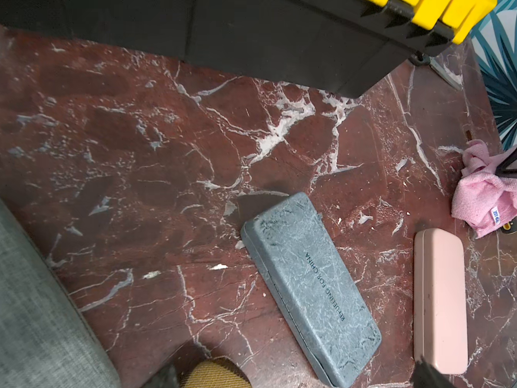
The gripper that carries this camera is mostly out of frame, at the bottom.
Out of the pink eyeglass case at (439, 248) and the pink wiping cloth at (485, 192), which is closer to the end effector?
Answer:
the pink eyeglass case
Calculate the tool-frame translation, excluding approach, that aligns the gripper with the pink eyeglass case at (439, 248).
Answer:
right: 18.5 cm, down: 8.7 cm
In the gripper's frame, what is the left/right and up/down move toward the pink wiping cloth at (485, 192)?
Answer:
right: 28.5 cm, down: 4.5 cm
